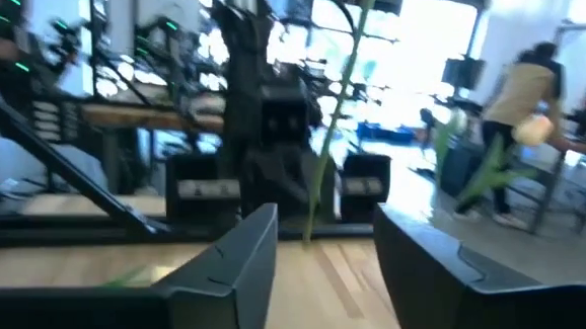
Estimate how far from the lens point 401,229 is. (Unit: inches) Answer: Depth: 3.3 inches.
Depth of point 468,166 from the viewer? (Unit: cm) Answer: Close to 319.5 centimeters.
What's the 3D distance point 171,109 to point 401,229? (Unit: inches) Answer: Around 62.9 inches, point to point.
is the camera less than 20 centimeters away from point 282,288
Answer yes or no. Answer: No.
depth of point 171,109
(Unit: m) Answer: Maybe 1.544 meters.
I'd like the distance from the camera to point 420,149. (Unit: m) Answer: Point 420,149 sits about 4.694 meters away.
